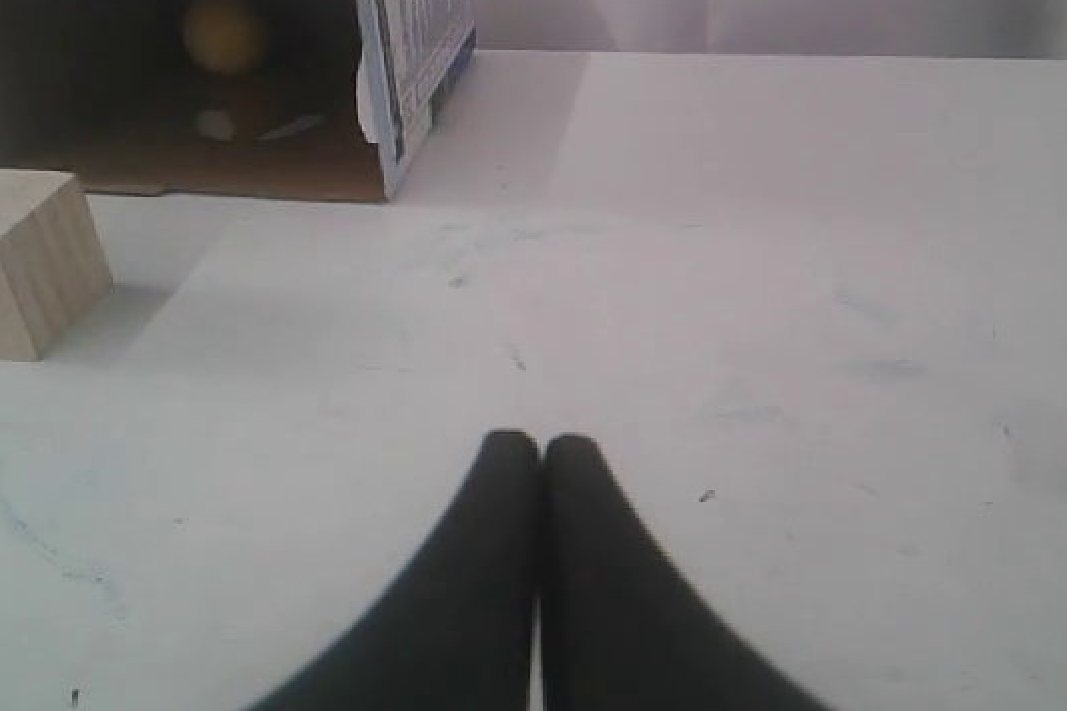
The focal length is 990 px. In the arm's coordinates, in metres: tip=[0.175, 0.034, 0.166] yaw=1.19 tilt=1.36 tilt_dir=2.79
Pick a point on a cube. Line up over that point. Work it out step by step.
Cube: at (5, 266)
Going straight down, the gripper lands: below the picture
Error right in the picture ~ -0.228 m
Error up in the picture ~ 0.255 m
Picture right, in the arm's axes = (cos(yaw), sin(yaw)) = (cos(1.19), sin(1.19)) = (0.372, 0.928)
Picture up, in the arm's axes = (-sin(yaw), cos(yaw)) = (-0.928, 0.372)
Move = error right * picture right + error up * picture up = -0.228 * (0.372, 0.928) + 0.255 * (-0.928, 0.372) = (-0.321, -0.117) m
New position = tip + move = (0.175, 0.034) + (-0.321, -0.117) = (-0.146, -0.083) m
Distance to move = sqrt((-0.321)**2 + (-0.117)**2) = 0.342 m
Lined up before moving (within 0.02 m)? 0.342 >= 0.02, so no
